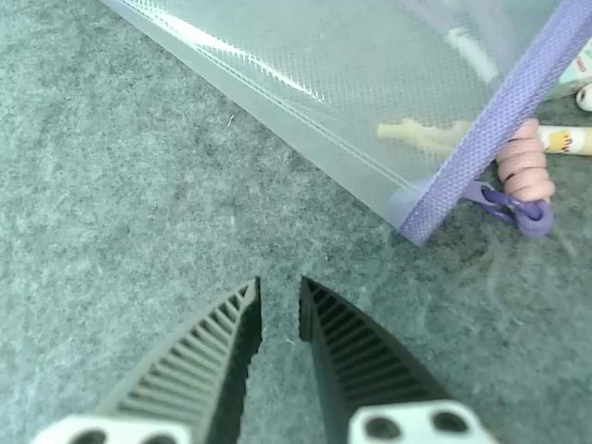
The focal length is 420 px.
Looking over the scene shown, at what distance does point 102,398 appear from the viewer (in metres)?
0.15

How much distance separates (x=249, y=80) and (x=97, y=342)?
0.12m

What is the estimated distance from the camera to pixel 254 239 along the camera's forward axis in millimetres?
163

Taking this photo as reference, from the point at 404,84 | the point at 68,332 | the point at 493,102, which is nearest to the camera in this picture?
the point at 493,102

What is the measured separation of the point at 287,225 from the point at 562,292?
0.342ft

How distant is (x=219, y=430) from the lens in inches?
3.12

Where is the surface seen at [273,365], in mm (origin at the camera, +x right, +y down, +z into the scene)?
(-8, 51, 149)

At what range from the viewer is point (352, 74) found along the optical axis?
0.600 ft

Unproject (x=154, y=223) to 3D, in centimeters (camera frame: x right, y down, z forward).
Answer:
(-5.5, 0.0, 16.6)

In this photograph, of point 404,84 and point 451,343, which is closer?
point 451,343

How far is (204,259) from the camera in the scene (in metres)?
0.16

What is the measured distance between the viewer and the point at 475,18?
0.620ft

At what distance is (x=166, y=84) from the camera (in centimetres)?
18.5

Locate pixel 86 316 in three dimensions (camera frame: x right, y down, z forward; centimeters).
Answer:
(-7.8, 3.5, 15.6)

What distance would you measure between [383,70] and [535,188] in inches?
3.12

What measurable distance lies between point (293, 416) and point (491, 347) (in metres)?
0.07

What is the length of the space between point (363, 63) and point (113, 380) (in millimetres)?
162

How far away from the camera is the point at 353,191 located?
0.548 ft

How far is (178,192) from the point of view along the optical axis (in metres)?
0.17

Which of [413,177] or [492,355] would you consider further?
[413,177]

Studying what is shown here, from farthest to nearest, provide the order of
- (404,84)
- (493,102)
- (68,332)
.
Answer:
(404,84) > (68,332) > (493,102)

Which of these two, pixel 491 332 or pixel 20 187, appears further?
pixel 20 187

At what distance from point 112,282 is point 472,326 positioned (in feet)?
0.44
